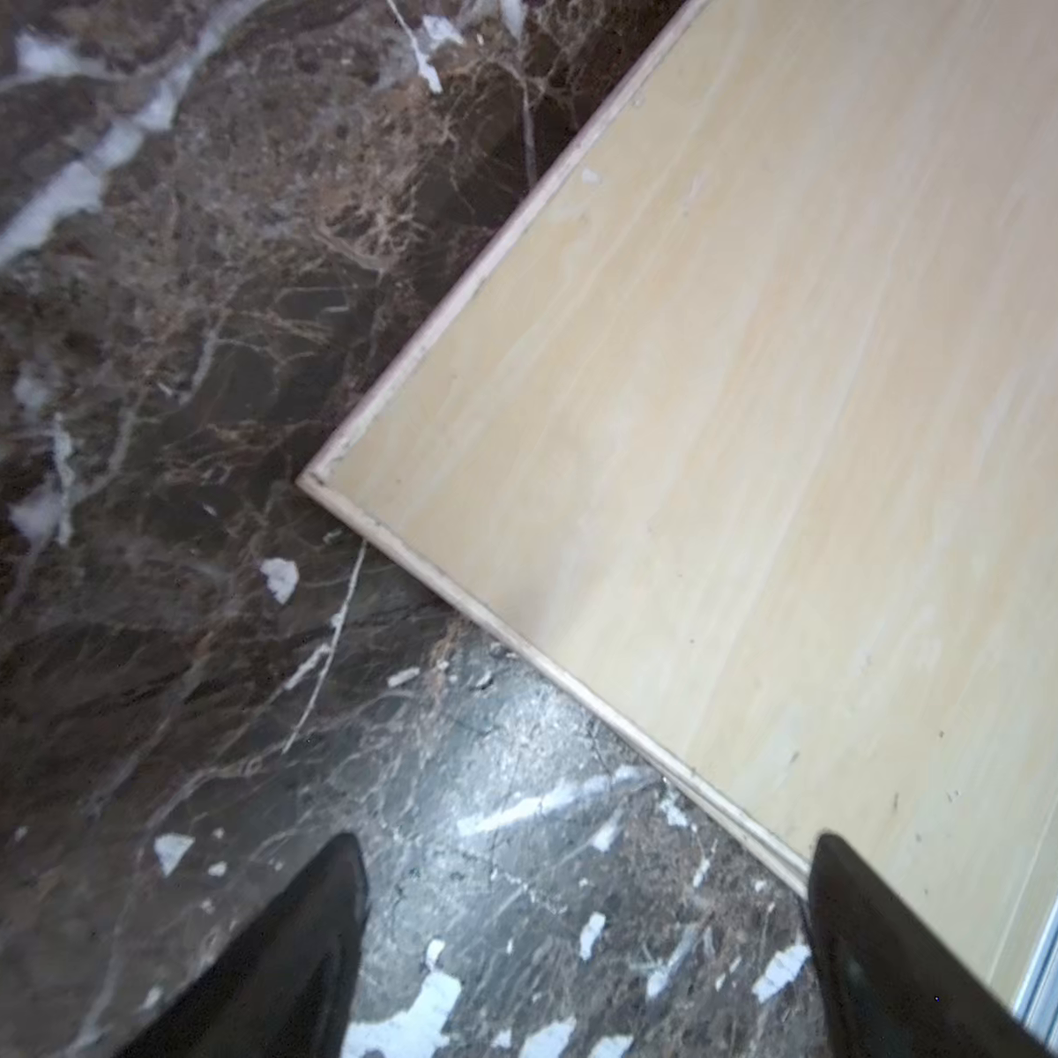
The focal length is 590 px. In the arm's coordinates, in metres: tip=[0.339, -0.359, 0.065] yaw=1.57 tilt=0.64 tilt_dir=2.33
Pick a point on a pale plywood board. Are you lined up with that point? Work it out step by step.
Pale plywood board: pixel (794, 435)
Going straight down, the gripper lands at: (478, 741)
Error right in the picture ≈ 0.096 m
Error up in the picture ≈ 0.072 m
Picture right, in the arm's axes = (cos(yaw), sin(yaw)) = (cos(1.57), sin(1.57)) = (0.001, 1.000)
Picture up, in the arm's axes = (-sin(yaw), cos(yaw)) = (-1.000, 0.001)
Move = error right · picture right + error up · picture up = 0.096 · (0.001, 1.000) + 0.072 · (-1.000, 0.001) = (-0.072, 0.096) m
New position = tip + move = (0.339, -0.359) + (-0.072, 0.096) = (0.267, -0.263) m
Length of the move = √((-0.072)² + 0.096²) = 0.120 m
Lined up (within 0.02 m)? 0.120 ≥ 0.02, so no
